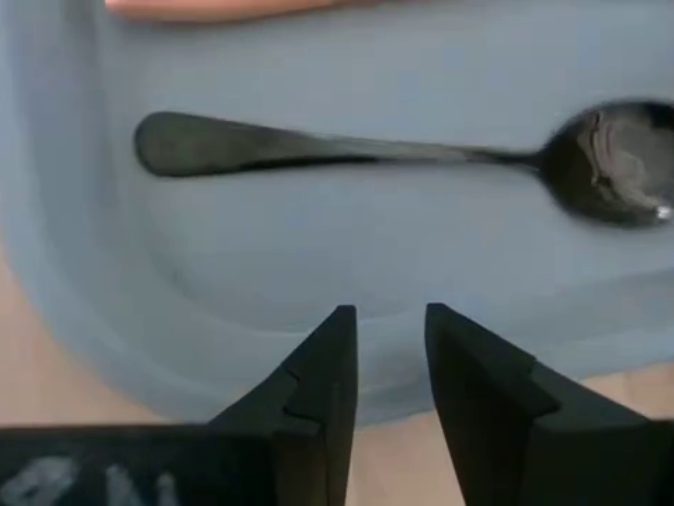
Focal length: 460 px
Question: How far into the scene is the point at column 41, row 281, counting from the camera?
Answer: 4 inches.

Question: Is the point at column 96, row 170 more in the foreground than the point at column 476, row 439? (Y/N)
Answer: N.

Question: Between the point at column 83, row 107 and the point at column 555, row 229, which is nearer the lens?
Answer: The point at column 83, row 107.

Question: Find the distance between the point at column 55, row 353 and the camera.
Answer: 5 inches.

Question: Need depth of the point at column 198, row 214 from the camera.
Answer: 5 inches.

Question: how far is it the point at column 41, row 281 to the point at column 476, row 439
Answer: 4 inches.

